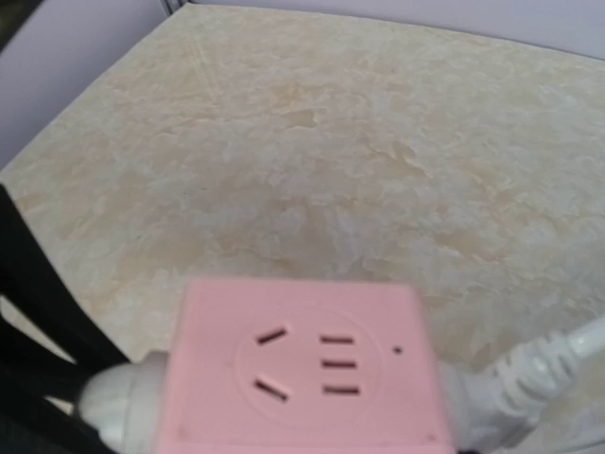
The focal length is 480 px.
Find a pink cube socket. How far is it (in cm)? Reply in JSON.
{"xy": [285, 366], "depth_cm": 9.9}
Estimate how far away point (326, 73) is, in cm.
50.5
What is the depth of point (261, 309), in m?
0.11
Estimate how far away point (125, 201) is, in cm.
45.2
